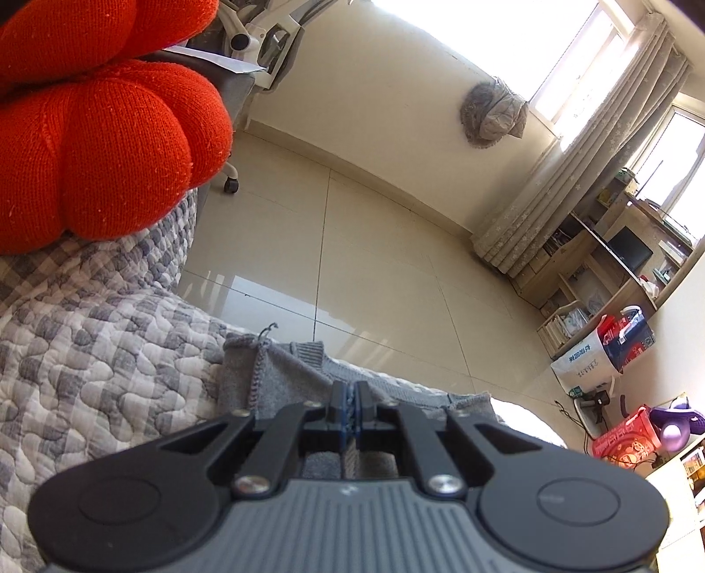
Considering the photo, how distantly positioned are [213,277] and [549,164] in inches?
77.30

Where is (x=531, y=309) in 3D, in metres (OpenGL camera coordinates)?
(1.285, 0.008, -2.046)

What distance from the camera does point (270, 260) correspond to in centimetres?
100.4

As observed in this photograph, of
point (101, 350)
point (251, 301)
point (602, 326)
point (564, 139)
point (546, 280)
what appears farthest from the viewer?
point (546, 280)

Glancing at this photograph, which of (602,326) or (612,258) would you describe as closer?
(602,326)

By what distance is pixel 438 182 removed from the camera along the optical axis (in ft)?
6.42

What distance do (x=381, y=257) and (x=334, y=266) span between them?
30.2 centimetres

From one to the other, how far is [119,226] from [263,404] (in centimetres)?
17.1

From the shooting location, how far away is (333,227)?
1.36 m

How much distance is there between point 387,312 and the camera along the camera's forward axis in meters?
1.13

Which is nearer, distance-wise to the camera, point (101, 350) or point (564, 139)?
point (101, 350)

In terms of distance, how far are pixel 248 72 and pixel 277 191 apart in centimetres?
96.9

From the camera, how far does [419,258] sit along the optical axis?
62.56 inches

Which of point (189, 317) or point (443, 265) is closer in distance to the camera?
point (189, 317)

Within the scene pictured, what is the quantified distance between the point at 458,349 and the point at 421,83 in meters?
1.51

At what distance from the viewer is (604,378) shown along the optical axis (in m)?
1.30

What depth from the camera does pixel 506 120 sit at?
1.56m

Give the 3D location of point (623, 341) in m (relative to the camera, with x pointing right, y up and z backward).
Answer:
(1.355, -0.153, -1.191)

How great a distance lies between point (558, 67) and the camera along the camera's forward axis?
136.1 cm

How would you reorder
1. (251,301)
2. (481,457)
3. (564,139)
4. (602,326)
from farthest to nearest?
(564,139), (602,326), (251,301), (481,457)

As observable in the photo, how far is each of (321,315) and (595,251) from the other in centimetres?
207.8

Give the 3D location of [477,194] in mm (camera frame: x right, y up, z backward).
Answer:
(873, 778, -1998)

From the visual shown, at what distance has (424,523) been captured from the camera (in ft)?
0.15
